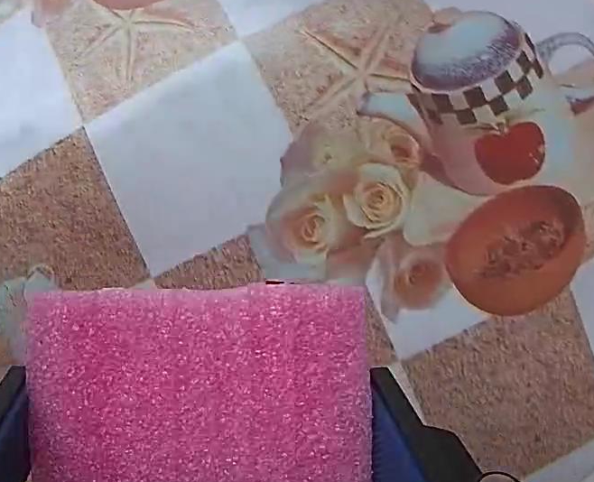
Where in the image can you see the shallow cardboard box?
Shallow cardboard box not found.

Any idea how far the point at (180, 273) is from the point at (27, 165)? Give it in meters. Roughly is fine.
0.07 metres.

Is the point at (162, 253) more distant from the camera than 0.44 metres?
No.

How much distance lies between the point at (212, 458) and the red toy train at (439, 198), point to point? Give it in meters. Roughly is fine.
No red toy train visible.

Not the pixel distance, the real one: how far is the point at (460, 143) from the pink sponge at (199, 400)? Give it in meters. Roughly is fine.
0.13 metres.

